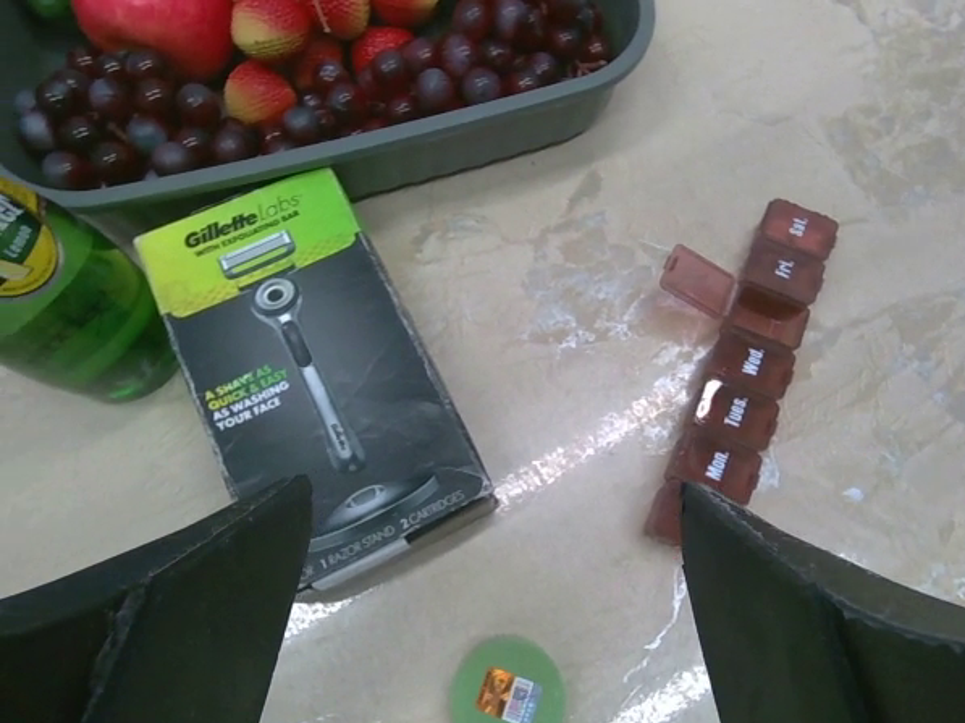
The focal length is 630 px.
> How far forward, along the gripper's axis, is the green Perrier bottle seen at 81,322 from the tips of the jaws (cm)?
About 10.9 cm along the axis.
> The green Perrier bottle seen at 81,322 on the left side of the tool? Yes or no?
Yes
